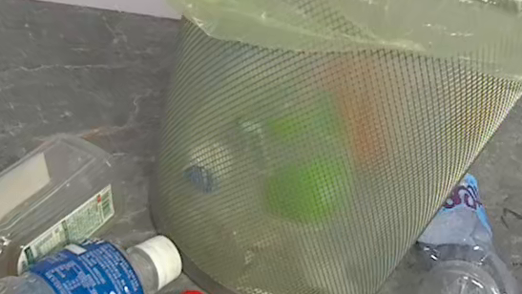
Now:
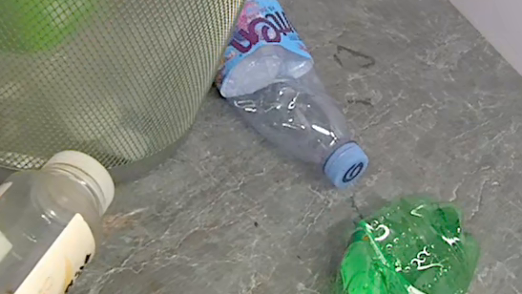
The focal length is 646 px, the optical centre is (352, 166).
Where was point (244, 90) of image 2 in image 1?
[428, 241]
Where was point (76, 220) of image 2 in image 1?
out of view
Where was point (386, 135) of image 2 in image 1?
out of view
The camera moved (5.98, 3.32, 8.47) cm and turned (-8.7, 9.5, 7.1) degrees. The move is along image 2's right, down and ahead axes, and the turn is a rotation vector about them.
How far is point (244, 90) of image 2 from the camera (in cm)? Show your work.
Match in image 1: (428, 241)
Lens distortion: small, but non-square pixels can throw off triangulation
Depth: about 50.1 cm
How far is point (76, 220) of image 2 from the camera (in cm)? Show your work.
Match in image 1: out of view, so can't triangulate
Depth: about 32.8 cm
